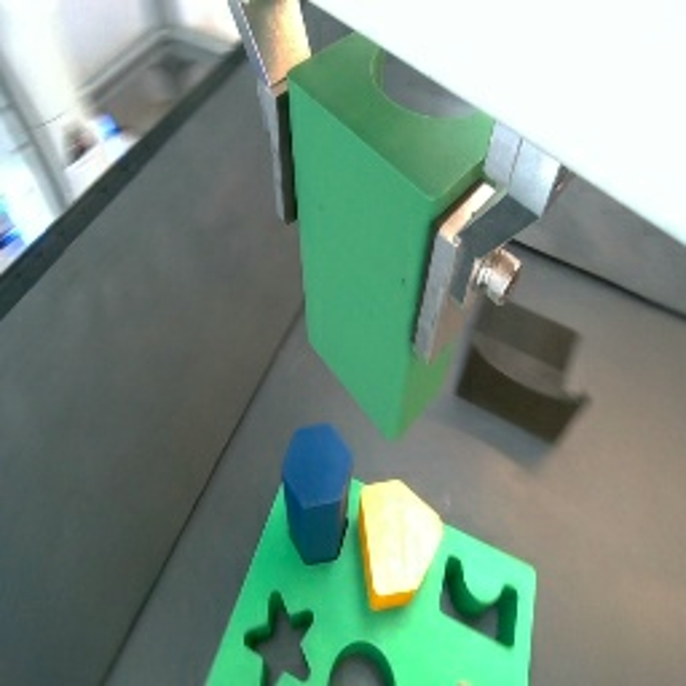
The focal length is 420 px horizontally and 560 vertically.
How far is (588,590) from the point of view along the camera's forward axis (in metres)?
0.40

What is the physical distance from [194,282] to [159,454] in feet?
0.45

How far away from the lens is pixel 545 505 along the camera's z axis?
0.44 meters

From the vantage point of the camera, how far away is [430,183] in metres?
0.11

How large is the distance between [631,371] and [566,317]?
8.8 centimetres

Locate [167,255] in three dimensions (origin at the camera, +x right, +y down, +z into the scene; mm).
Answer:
(-170, -69, 424)

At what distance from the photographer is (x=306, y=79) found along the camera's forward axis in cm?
13.1

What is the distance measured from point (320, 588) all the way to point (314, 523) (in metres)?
0.08

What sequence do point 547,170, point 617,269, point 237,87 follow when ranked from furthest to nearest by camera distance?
point 617,269 → point 237,87 → point 547,170

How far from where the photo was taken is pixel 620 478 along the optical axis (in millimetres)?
453

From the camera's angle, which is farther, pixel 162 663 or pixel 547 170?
pixel 162 663

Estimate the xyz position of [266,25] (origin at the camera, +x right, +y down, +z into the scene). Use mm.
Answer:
(-21, -73, 127)

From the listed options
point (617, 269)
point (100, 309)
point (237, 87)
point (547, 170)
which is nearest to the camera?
point (547, 170)

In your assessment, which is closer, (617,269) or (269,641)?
(269,641)

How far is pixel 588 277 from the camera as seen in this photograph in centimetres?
59.1

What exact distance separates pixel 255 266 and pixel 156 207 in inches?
4.75

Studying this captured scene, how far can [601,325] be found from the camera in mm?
551

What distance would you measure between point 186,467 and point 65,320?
5.88 inches

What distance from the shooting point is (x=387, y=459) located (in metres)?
0.46

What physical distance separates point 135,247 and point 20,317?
10.6 centimetres

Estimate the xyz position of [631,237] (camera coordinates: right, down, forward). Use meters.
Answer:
(0.405, -0.112, 0.568)

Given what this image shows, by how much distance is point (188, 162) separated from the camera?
17.68 inches

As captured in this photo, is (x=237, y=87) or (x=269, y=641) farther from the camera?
(x=237, y=87)
